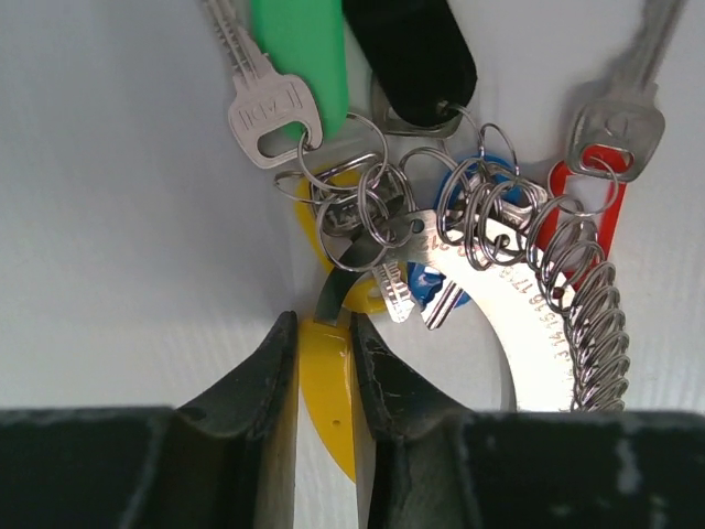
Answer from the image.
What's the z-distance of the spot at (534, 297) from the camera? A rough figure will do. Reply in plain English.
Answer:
The z-distance from the camera to the spot at (534, 297) is 14 cm.
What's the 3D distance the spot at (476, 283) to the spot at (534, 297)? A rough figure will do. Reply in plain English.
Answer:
The actual distance between the spot at (476, 283) and the spot at (534, 297) is close to 2 cm.
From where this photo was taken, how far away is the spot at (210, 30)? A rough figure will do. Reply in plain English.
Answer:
The spot at (210, 30) lies at roughly 12 cm from the camera.
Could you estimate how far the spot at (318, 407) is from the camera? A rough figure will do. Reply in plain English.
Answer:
The distance between the lens and the spot at (318, 407) is 16 cm.
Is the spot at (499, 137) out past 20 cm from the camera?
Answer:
no
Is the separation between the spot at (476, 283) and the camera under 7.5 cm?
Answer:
no
